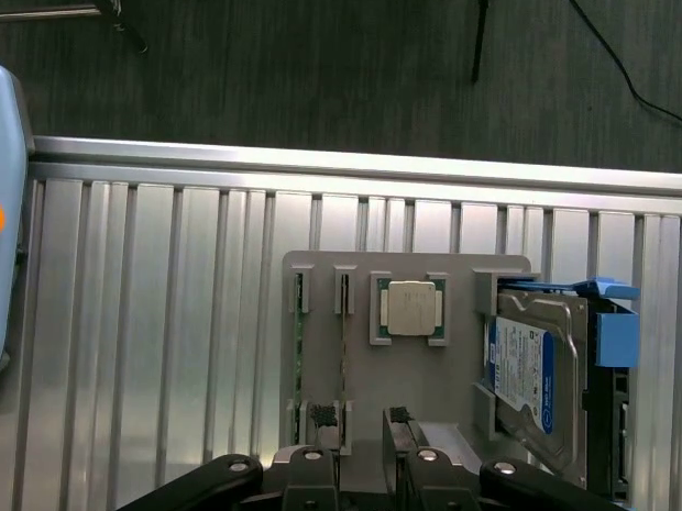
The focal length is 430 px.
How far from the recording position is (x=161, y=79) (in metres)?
1.223

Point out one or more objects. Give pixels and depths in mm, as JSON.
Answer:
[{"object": "ram", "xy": [343, 357], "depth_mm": 353}]

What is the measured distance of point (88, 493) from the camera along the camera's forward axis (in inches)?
14.20

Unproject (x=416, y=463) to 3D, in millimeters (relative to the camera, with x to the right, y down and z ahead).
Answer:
(18, 49, 102)

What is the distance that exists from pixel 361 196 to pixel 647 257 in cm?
25.5

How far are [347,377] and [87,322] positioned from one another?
226 mm

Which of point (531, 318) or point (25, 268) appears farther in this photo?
point (25, 268)

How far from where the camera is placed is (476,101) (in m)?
1.247

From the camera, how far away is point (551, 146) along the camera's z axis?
4.088ft

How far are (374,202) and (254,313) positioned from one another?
5.48 inches

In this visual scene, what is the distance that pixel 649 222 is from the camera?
1.228 feet

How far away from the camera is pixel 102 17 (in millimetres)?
1100

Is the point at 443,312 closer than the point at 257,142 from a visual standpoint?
Yes

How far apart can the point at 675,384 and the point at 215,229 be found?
41.9 centimetres

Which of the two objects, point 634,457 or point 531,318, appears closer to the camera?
point 531,318

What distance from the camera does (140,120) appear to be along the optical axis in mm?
1213

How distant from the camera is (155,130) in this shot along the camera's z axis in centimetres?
121.2

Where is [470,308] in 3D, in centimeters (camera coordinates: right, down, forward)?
(10.8, 4.4, 36.1)
